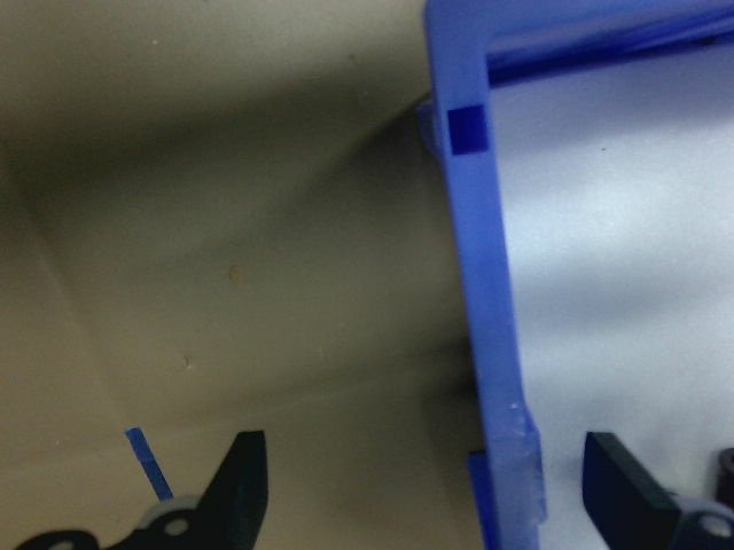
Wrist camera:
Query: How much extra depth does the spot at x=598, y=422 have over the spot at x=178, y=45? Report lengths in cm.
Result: 4.0cm
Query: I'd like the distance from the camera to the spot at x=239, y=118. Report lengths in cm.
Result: 24.9cm
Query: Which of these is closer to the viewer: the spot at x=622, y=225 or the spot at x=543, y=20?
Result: The spot at x=543, y=20
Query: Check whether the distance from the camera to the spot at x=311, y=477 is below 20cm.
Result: No
